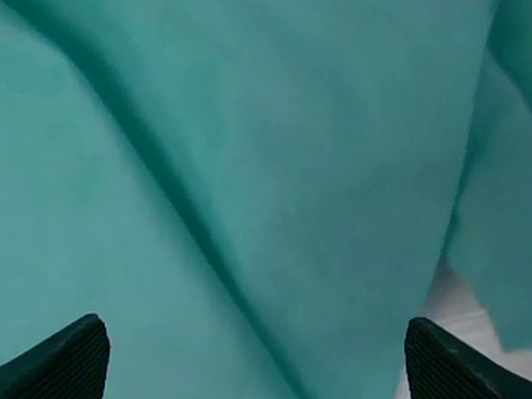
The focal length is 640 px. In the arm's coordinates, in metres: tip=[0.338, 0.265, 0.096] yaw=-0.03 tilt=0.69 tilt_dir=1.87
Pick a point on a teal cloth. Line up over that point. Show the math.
Teal cloth: pixel (198, 102)
Spot straight below the gripper: (309, 261)
Error right in the image ≈ -0.039 m
Error up in the image ≈ 0.052 m
Image right, in the arm's axes = (cos(yaw), sin(yaw)) = (cos(-0.03), sin(-0.03)) = (1.000, -0.030)
Image up, in the arm's axes = (-sin(yaw), cos(yaw)) = (0.030, 1.000)
Move = error right * image right + error up * image up = -0.039 * (1.000, -0.030) + 0.052 * (0.030, 1.000) = (-0.037, 0.053) m
New position = tip + move = (0.338, 0.265) + (-0.037, 0.053) = (0.301, 0.318) m
Length of the move = sqrt((-0.037)^2 + 0.053^2) = 0.065 m
Already lined up (within 0.02 m)? 0.065 >= 0.02, so no
